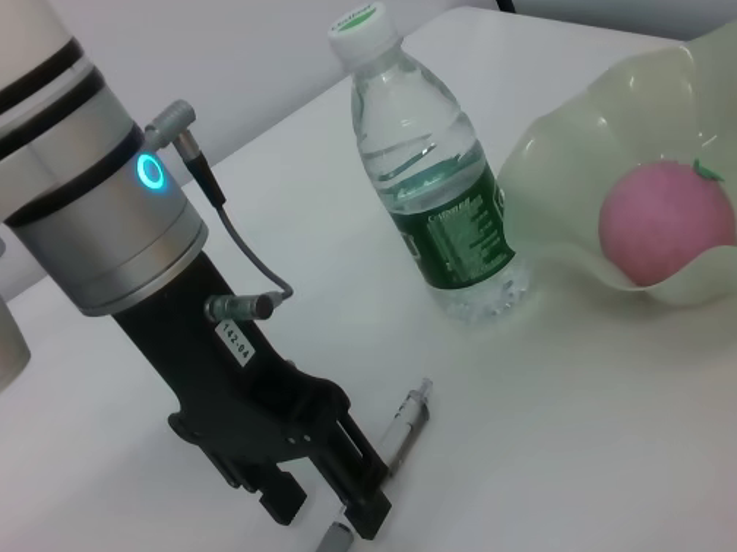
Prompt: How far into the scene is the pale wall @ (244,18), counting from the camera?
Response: About 82.8 cm

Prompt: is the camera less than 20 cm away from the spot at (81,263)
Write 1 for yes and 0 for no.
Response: 0

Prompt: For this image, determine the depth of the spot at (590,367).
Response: About 42.9 cm

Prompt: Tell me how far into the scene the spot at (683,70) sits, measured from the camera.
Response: About 51.4 cm

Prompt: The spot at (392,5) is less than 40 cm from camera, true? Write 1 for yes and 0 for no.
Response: 0

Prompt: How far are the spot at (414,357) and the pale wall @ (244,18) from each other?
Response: About 46.0 cm

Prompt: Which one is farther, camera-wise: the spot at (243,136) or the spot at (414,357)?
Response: The spot at (243,136)

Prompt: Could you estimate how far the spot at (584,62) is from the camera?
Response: About 67.9 cm

